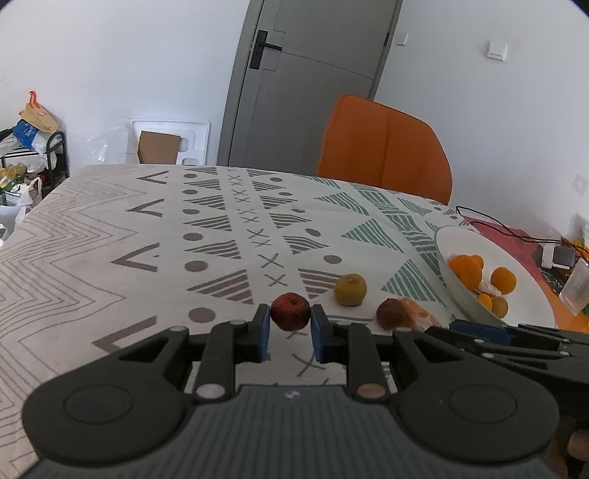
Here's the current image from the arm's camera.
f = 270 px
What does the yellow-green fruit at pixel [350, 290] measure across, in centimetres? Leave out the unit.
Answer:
2.8
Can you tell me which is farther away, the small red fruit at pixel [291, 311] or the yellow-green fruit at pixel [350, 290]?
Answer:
yellow-green fruit
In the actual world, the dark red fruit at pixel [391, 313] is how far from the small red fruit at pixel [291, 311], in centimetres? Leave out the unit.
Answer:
10.5
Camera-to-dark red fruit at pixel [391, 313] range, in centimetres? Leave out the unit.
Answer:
20.2
